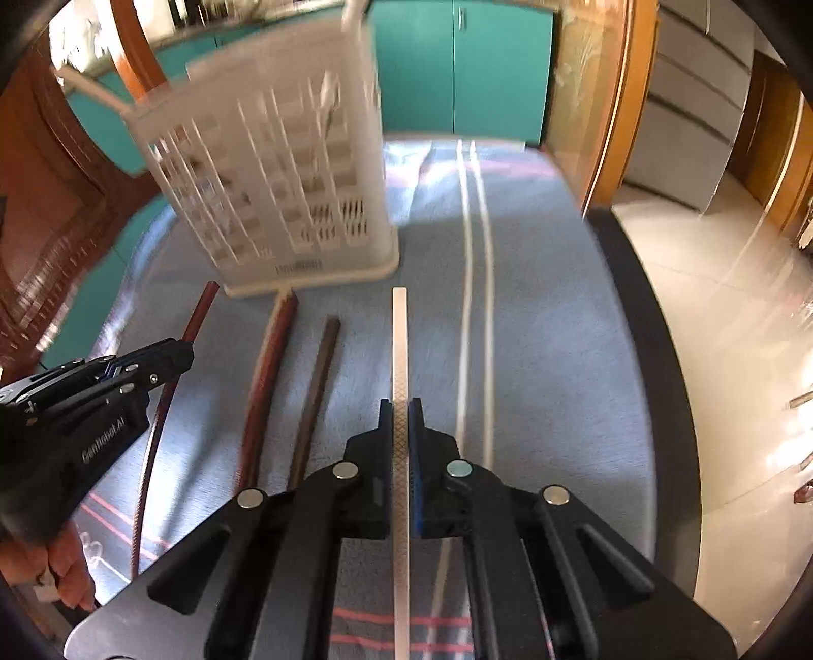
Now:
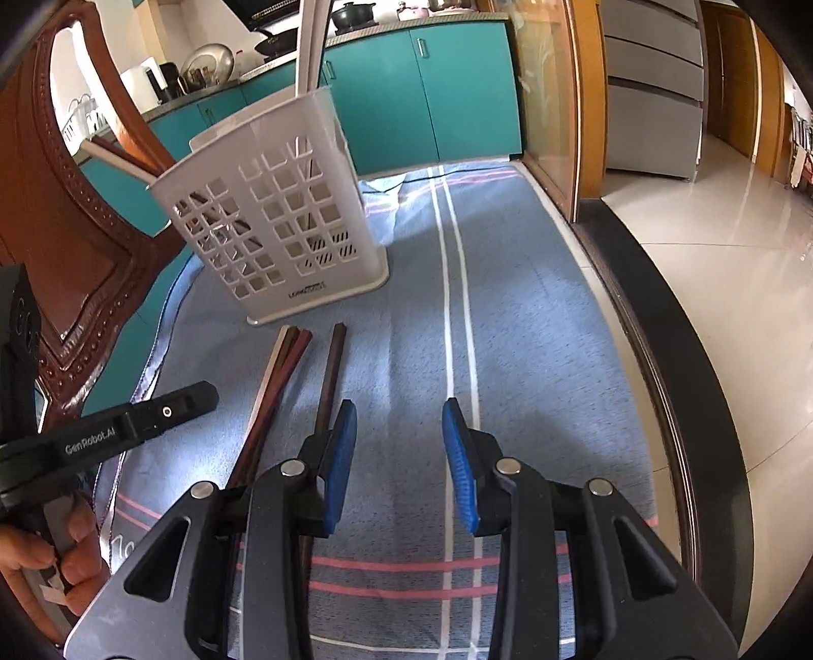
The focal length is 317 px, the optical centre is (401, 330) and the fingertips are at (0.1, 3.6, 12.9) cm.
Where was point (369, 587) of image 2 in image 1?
[348, 634]
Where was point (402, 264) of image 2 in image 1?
[416, 253]
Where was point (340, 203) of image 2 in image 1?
[360, 168]
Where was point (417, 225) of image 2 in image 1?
[439, 209]
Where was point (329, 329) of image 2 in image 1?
[321, 319]
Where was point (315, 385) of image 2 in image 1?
[298, 391]
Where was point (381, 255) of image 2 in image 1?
[393, 238]
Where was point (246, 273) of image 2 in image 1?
[228, 236]
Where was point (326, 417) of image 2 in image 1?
[311, 425]
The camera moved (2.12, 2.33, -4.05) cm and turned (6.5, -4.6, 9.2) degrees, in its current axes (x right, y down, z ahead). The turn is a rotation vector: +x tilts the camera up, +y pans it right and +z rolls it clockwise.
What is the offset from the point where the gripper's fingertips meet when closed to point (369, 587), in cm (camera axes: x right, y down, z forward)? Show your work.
Match in image 1: (348, 634)
Lens distortion: too large to triangulate
Depth ~ 11.6 cm
Right of the camera ~ -1.5 cm
Down from the camera ~ 12.6 cm
Offset = (right, down, depth) - fingertips = (-1.5, 12.6, 11.6) - (0.1, 3.6, 12.9) = (-1.6, 9.0, -1.3) cm
Between the fingers? no
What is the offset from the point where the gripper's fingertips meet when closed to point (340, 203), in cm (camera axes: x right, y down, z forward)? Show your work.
Match in image 1: (360, 168)
Lens distortion: large, but it has little effect on this depth
With the camera's turn undone = (360, 168) rotated by (-6.5, 4.6, -9.2) degrees = (366, 218)
Disparity in x = 366 - 340 = 26 px
Pixels from centre = 366 - 401 = -35 px
Depth = (focal length * move right - pixels from centre * move ahead) / disparity = (317 * 2.12 - (-35) * (-4.05)) / 26 = (672.04 - 141.75) / 26 = 530.29 / 26 = 20.4 cm
Right of the camera ~ -4.2 cm
Down from the camera ~ -8.8 cm
Offset = (right, down, depth) - fingertips = (-4.2, -8.8, 20.4) - (0.1, 3.6, 12.9) = (-4.3, -12.4, 7.5) cm
Between the fingers? no
